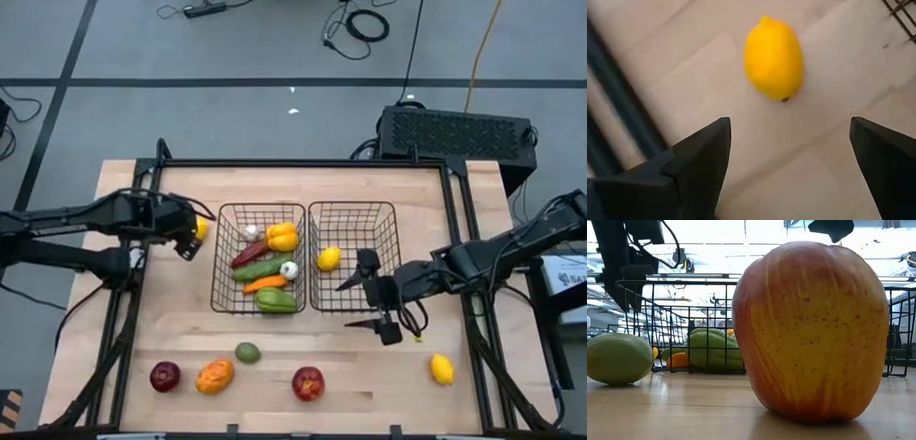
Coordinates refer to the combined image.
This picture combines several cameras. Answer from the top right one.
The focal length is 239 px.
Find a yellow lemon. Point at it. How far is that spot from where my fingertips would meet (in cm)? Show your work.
Where the fingertips would meet: at (791, 132), depth ≈ 11.0 cm
Yellow lemon: at (773, 67), depth ≈ 18.4 cm
Ahead = object depth − fingertip depth = 18.4 − 11.0 = 7.4 cm
Right of the fingertips ≈ -0.7 cm
Down from the fingertips ≈ -3.7 cm
Straight-line distance = √(ahead² + right² + down²) = √(7.4² + (-0.7)² + (-3.7)²) = 8.3 cm
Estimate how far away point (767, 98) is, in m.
0.23
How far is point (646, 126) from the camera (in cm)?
22.6
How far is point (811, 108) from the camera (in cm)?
22.6
